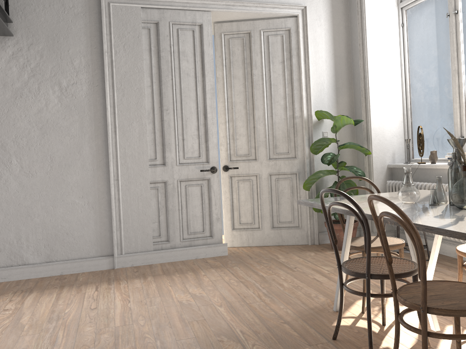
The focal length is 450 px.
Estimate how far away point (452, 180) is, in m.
2.544
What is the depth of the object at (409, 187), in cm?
280.1
